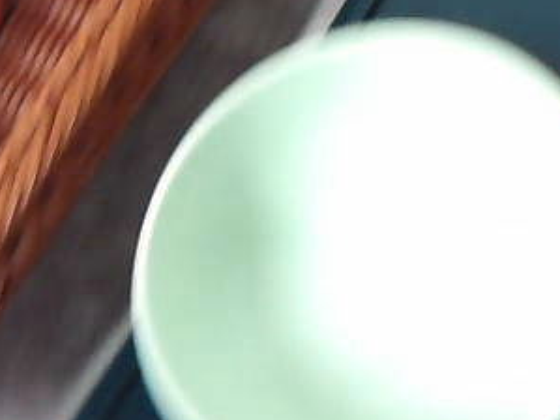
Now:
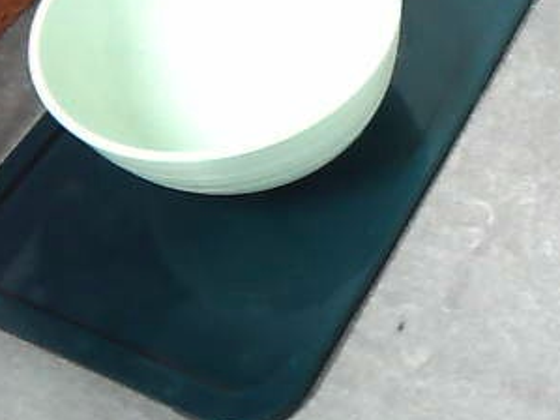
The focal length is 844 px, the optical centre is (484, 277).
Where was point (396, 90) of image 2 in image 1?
out of view
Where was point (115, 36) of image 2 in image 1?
[244, 226]
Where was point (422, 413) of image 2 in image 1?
out of view
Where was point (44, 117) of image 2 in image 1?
hidden
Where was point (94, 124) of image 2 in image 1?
[219, 389]
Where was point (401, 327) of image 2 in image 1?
out of view
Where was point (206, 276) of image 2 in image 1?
out of view
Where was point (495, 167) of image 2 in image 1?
out of view
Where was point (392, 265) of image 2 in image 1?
out of view
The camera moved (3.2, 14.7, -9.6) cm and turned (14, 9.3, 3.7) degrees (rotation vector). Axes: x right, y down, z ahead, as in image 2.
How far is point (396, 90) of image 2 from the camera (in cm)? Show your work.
Match in image 1: out of view, so can't triangulate
Depth ≈ 36.3 cm
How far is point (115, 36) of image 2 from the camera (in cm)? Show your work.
Match in image 1: (244, 226)
Lens distortion: small
Without the rotation = (244, 226) rotated by (-14, -9.3, -3.7) degrees = (85, 460)
Disparity in y = 460 - 36 = 424 px
Pixels from centre = 460 - 277 = 183 px
Depth = (focal length × move down - pixels from centre × move ahead) / disparity = (844 × 14.7 - 183 × (-9.6)) / 424 = (12406.8 - (-1756.8)) / 424 = 14163.6 / 424 = 33.4 cm
